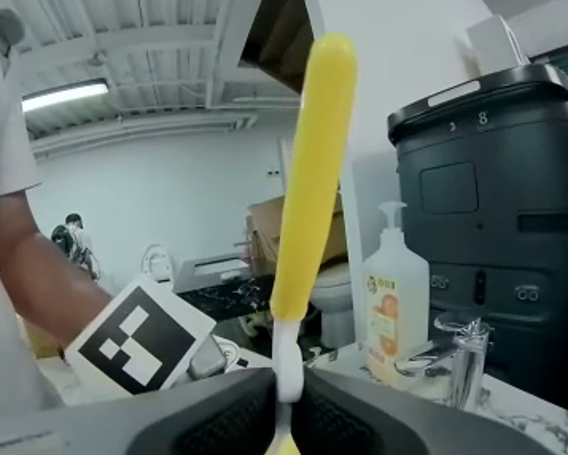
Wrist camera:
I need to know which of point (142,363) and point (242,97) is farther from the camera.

point (242,97)

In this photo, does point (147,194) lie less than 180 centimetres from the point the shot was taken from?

no

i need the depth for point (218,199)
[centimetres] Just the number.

349

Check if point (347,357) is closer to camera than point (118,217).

yes

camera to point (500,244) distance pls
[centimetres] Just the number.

44

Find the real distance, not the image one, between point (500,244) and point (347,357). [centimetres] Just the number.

44

